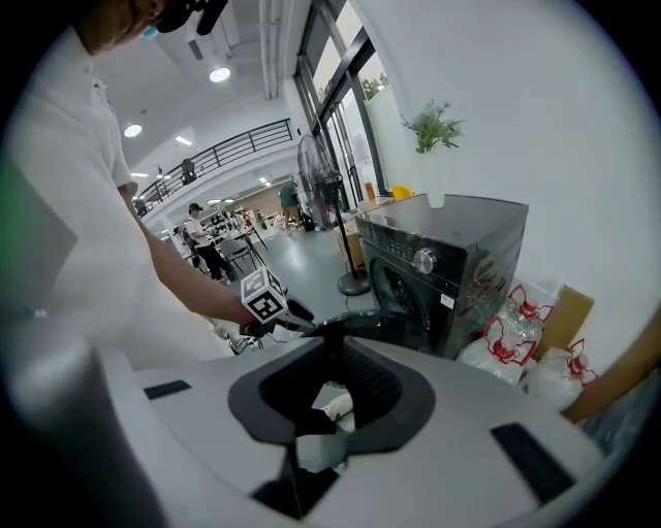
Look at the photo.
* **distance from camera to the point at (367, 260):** 0.80 metres
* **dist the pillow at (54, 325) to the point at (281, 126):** not in this picture
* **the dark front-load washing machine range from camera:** 0.32 metres
